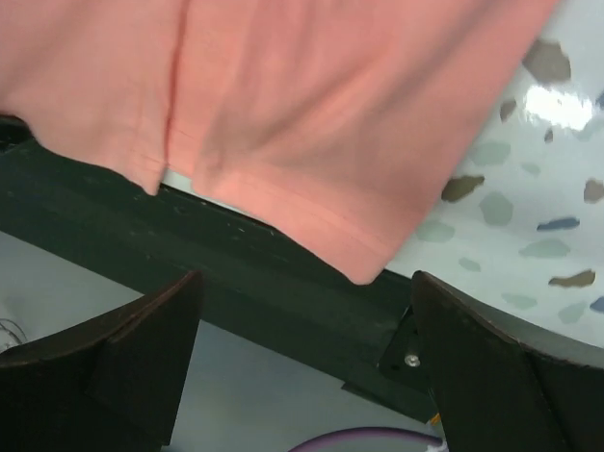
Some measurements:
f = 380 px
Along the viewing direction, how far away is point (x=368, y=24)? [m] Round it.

0.15 metres

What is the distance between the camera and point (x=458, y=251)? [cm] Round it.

19 centimetres

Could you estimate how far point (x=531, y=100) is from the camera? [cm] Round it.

14 centimetres

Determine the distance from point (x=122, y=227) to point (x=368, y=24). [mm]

210 millimetres

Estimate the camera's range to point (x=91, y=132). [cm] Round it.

22 centimetres

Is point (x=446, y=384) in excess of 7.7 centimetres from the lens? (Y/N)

Y

